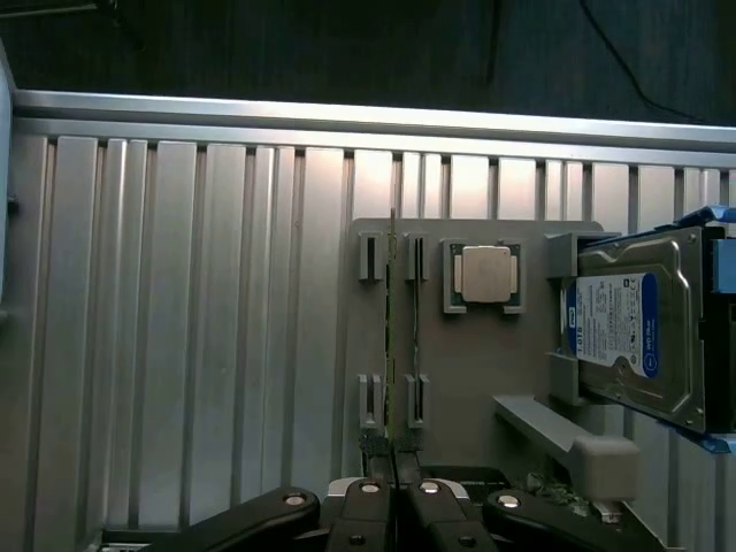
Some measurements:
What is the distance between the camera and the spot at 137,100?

Around 14.3 in.

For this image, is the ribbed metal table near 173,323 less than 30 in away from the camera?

Yes.

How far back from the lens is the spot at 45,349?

Around 14.0 in.

